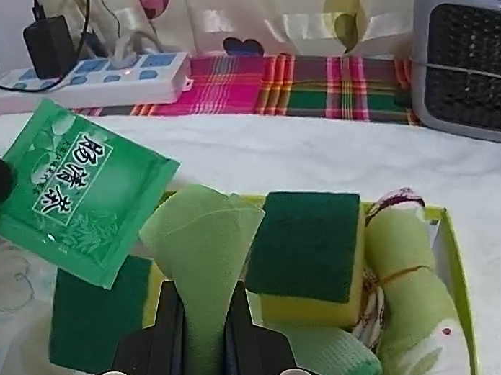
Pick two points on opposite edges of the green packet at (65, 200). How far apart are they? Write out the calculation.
True size ≈ 6.7 cm
Edges: (36, 254), (105, 128)
Size in the image = √((105 - 36)² + (254 - 128)²) = 144 px
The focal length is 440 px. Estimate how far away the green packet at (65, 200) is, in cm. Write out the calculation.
Depth = focal length · true size / size in the image = 440 · 6.7 / 144 = 20.5 cm
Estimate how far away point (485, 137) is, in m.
0.310
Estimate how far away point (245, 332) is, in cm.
8.8
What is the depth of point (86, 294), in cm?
18.3
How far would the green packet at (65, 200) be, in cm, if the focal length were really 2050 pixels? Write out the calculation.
Depth = focal length · true size / size in the image = 2050 · 6.7 / 144 = 95.4 cm
